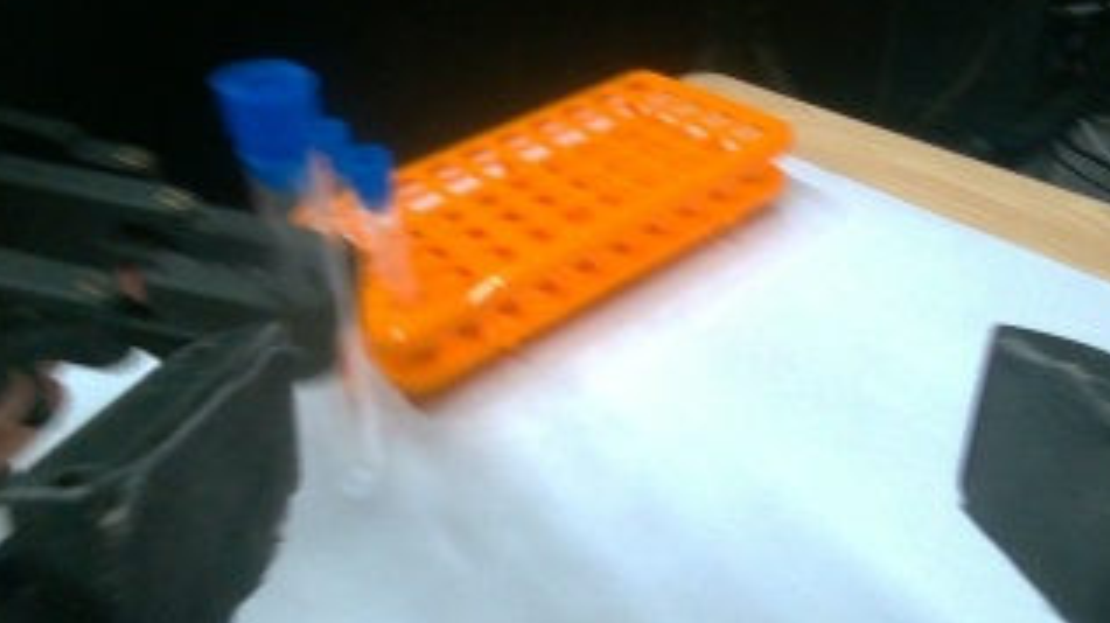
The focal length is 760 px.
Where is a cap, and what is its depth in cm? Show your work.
Location: (267, 89)
Endpoints: (264, 61), (264, 180)
Apparent size = 180 - 61 = 119 px
True size: about 2.3 cm
Depth = focal length * true size / apparent size = 760 * 2.3 / 119 = 14.7 cm
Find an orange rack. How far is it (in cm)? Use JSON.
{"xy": [562, 204], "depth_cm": 35.9}
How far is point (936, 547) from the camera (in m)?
0.252
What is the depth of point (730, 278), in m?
0.376
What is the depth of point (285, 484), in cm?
8.4
